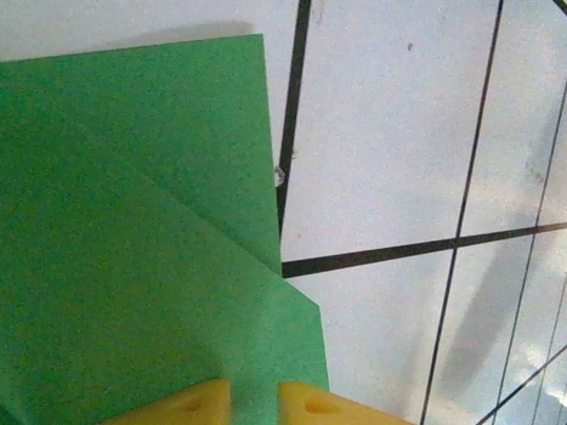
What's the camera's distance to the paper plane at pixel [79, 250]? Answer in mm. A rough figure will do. 64
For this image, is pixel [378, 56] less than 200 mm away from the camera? yes
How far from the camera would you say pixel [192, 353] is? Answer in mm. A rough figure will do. 82
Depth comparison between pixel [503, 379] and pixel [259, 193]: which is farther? pixel [503, 379]
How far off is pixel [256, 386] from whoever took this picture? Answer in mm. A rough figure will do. 96
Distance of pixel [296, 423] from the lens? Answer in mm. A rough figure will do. 72
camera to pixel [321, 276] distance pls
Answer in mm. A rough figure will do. 120
